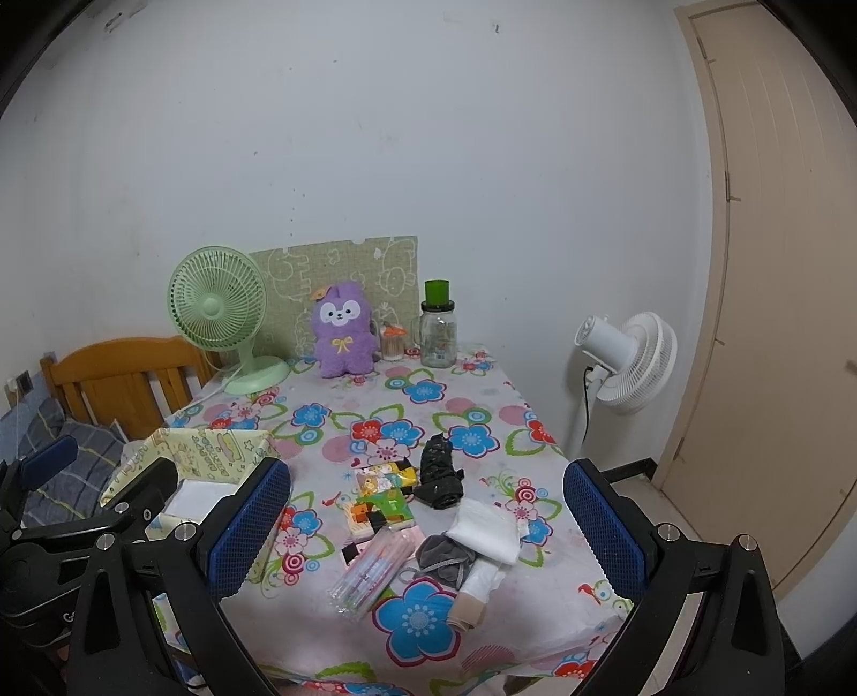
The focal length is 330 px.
Q1. A tray lid slides in from the camera's right side. Which is hidden first: the white floor fan @ (x=627, y=364) or the purple plush @ (x=343, y=332)?
A. the white floor fan
B. the purple plush
A1. A

Q2. Packing a shelf left to right in the order shown in the photo, does the beige sock @ (x=469, y=608) go in after or before the white floor fan @ (x=627, y=364)?
A. after
B. before
A2. B

